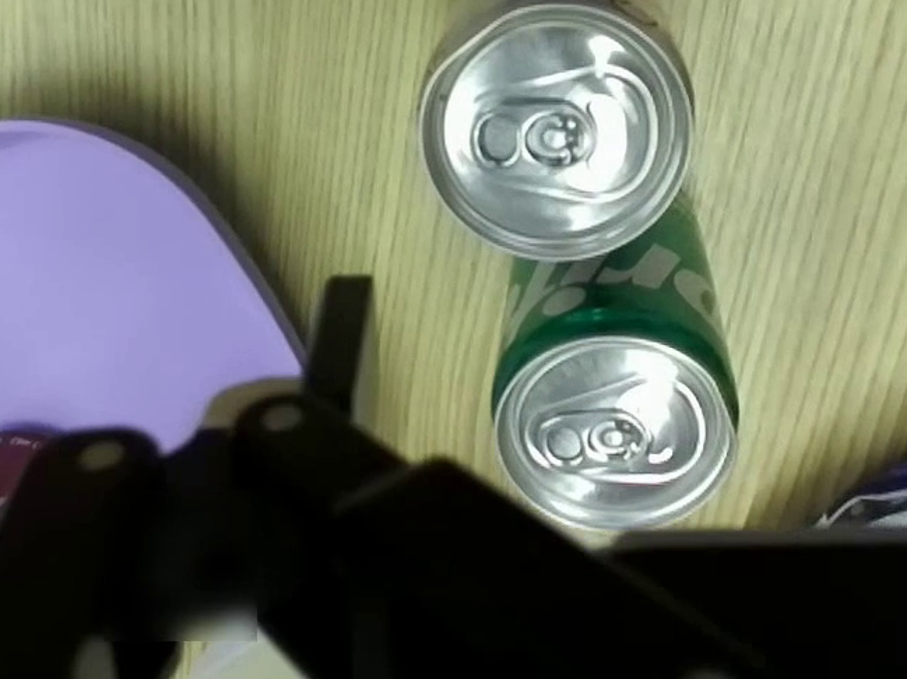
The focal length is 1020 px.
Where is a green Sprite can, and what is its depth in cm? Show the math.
Position in the image: (614, 386)
Edges: (492, 396), (725, 348)
Apparent size = √((725 - 492)² + (396 - 348)²) = 238 px
Actual size ≈ 5.4 cm
Depth = focal length · actual size / apparent size = 1020 · 5.4 / 238 = 23.1 cm
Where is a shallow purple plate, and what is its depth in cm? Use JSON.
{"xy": [6, 281], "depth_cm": 34.9}
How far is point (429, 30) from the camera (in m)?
0.30
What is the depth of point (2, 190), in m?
0.34
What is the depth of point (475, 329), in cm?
34.3
